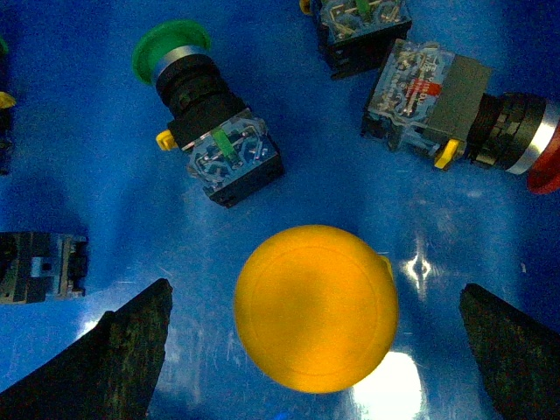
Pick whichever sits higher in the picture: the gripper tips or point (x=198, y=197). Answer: Point (x=198, y=197) is higher in the picture.
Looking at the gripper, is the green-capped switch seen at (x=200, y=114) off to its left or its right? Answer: Should be left.
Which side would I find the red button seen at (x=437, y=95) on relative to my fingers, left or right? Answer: I'd say right.
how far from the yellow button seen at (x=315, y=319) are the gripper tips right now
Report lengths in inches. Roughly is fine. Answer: Close to 1 in.
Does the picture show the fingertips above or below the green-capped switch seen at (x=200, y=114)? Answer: In the picture, the fingertips are below the green-capped switch seen at (x=200, y=114).
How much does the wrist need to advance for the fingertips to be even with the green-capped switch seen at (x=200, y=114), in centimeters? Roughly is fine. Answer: Roughly 7 cm.
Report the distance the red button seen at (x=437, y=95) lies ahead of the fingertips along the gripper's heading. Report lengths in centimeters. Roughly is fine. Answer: About 6 cm.
